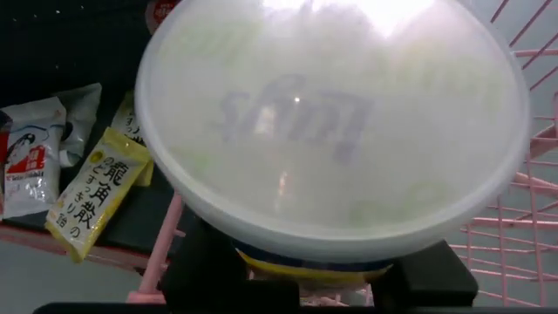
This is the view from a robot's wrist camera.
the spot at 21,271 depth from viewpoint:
107.8 centimeters.
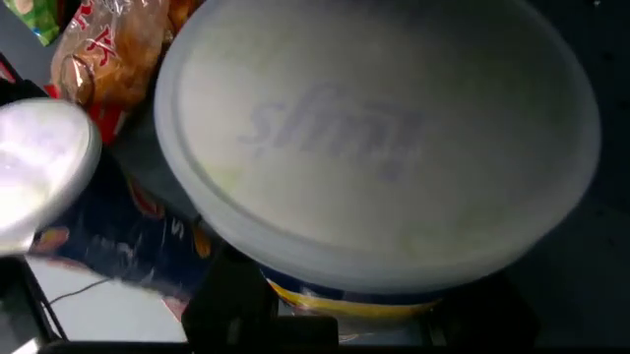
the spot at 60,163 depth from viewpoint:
11.6 centimeters.
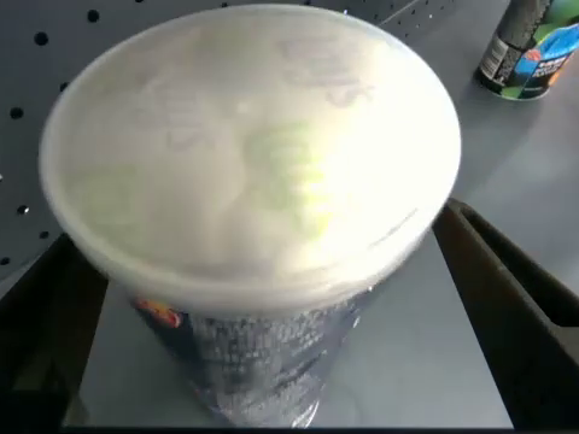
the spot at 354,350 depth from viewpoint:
24.7 centimeters.
